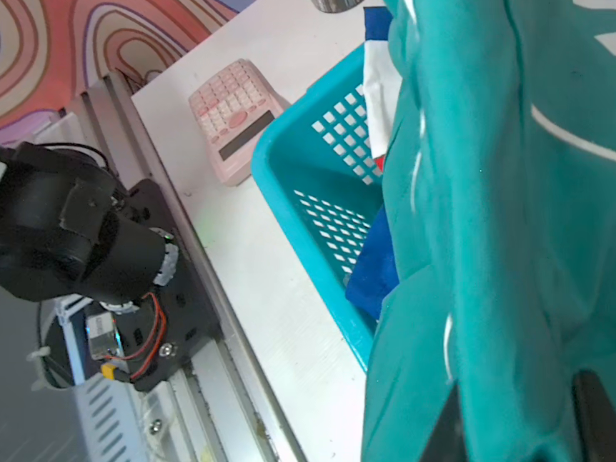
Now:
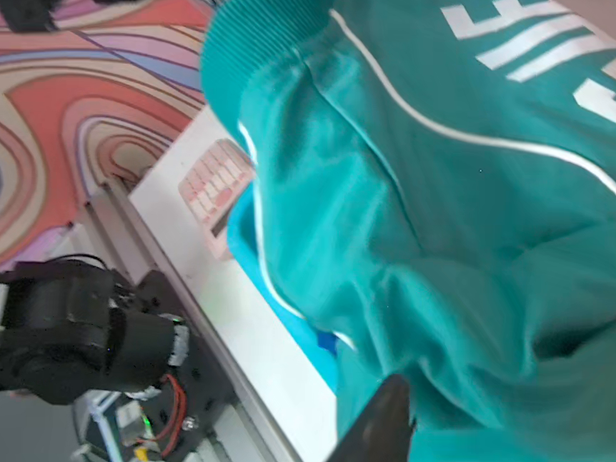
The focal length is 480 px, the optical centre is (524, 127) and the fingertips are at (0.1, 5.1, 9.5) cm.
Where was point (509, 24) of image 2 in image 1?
out of view
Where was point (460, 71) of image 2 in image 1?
[575, 45]
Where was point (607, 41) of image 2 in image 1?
out of view
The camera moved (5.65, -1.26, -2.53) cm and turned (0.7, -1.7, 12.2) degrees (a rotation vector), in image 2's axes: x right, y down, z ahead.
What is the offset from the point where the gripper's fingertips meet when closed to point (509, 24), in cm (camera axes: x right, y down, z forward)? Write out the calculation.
In image 1: out of view, so can't triangulate
Depth by eye ≈ 26.1 cm
Right of the camera ≈ -0.8 cm
Down from the camera ≈ -5.2 cm
From the fingertips = (right, down, depth) − fingertips = (-0.8, -5.2, 26.1) − (0.1, 5.1, 9.5) = (-0.9, -10.3, 16.6) cm
If I closed now, would that point be between the fingertips? no
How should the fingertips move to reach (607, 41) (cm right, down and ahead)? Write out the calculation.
In image 1: out of view, so can't triangulate
Depth by eye ≈ 26.9 cm
Right of the camera ≈ 4.6 cm
Down from the camera ≈ -4.5 cm
From the fingertips = (right, down, depth) − fingertips = (4.6, -4.5, 26.9) − (0.1, 5.1, 9.5) = (4.5, -9.6, 17.4) cm
If I closed now, would that point be between the fingertips? no
